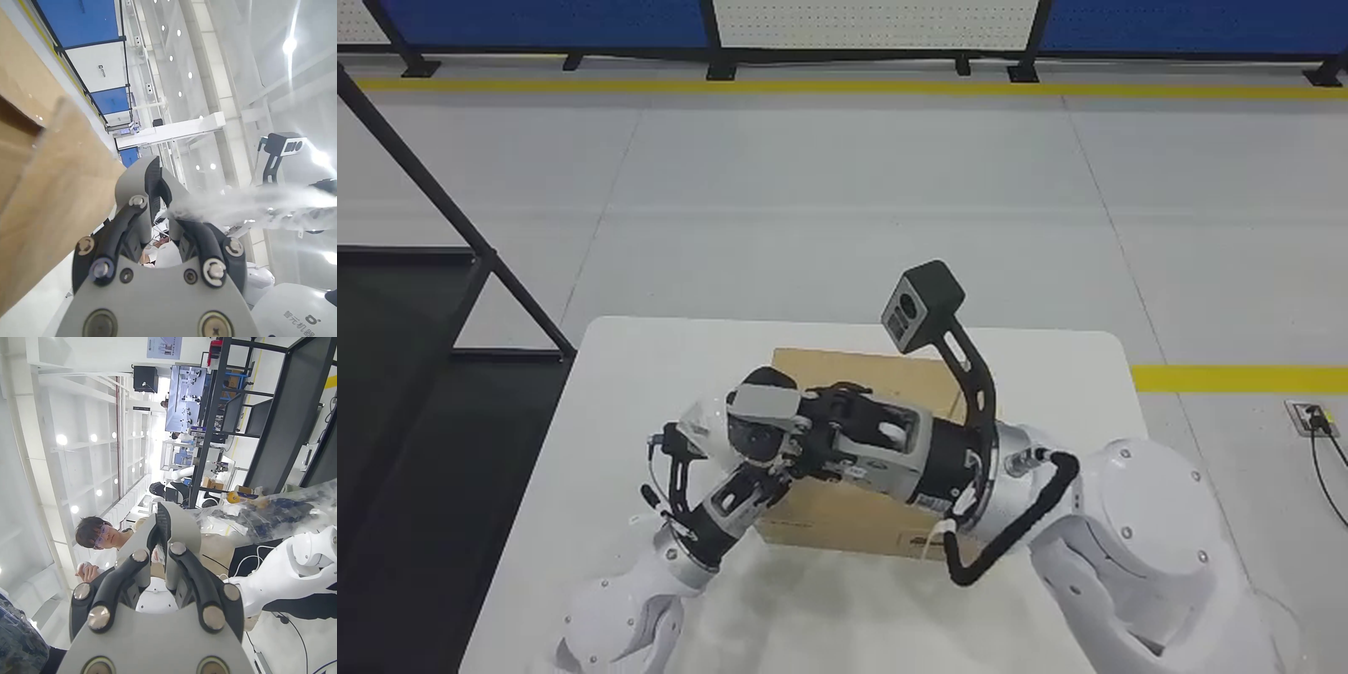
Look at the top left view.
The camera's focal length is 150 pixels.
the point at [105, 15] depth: 1.93 m.
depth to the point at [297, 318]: 0.26 m.
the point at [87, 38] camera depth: 2.19 m.
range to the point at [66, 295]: 0.36 m.
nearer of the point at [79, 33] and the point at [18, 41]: The point at [18, 41].
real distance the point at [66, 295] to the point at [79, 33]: 3.09 m.
